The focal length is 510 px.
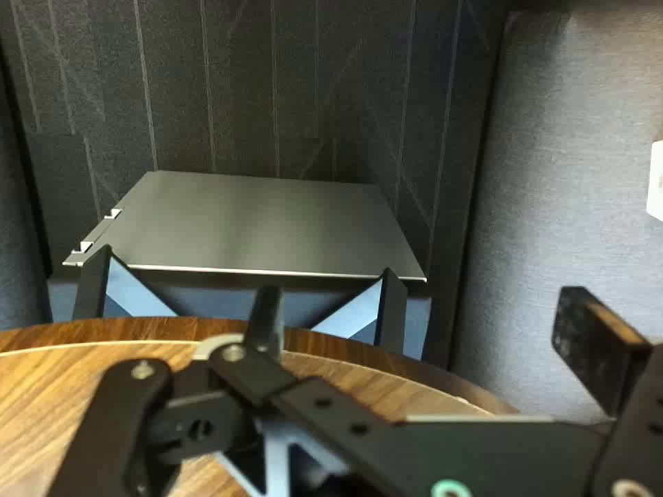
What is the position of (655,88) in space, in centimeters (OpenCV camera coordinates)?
(54.9, -27.3, 87.3)

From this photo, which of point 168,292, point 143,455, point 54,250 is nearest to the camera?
point 143,455

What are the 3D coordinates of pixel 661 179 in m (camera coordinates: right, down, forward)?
(0.594, -0.125, 0.925)

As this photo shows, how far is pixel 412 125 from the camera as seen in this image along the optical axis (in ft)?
3.986

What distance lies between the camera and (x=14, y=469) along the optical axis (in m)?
0.290

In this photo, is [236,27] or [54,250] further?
[54,250]

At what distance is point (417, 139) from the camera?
1.227 metres

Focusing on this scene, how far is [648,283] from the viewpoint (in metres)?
1.035

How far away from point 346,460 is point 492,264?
3.747 feet

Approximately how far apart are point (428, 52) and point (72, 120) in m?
0.829

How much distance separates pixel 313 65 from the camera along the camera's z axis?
3.777 ft

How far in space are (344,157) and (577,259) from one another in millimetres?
562

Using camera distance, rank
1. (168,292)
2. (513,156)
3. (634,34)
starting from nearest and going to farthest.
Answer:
1. (168,292)
2. (634,34)
3. (513,156)

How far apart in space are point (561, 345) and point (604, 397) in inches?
1.02

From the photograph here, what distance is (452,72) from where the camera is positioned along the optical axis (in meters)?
1.173

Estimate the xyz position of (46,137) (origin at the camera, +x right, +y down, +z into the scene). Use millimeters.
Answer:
(-663, -258, 1168)

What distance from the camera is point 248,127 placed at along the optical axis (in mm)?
1190

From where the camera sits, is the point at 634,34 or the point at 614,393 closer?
the point at 614,393

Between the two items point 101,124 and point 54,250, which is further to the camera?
point 54,250

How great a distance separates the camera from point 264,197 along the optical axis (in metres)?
1.085

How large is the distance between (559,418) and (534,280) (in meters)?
0.361

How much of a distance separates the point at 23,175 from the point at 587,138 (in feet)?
3.811

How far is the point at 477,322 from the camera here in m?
1.235
